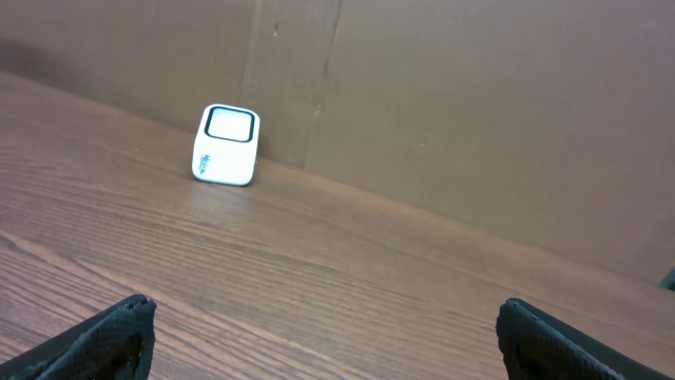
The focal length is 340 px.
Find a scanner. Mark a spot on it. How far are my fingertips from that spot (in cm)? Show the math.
Where the fingertips would meet: at (333, 314), depth ≈ 9.5 cm
Scanner: at (226, 145), depth ≈ 50.7 cm
Ahead = object depth − fingertip depth = 50.7 − 9.5 = 41.2 cm
Right of the fingertips ≈ -16.0 cm
Down from the fingertips ≈ -9.9 cm
Distance = √(ahead² + right² + down²) = √(41.2² + (-16.0)² + (-9.9)²) = 45.3 cm
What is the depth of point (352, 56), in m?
0.564
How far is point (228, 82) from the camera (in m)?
0.630
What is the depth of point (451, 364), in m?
0.326
